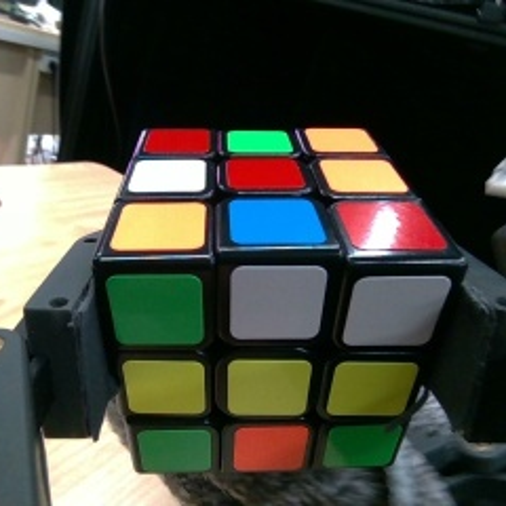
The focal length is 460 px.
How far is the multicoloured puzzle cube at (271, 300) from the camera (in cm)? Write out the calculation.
Real size: about 6.2 cm
Edge pixels: (100, 300), (450, 300)
Apparent size = 450 - 100 = 350 px
Depth = focal length * real size / apparent size = 460 * 6.2 / 350 = 8.1 cm
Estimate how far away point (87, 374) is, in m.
0.077
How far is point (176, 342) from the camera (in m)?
0.085
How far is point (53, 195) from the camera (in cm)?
53.6
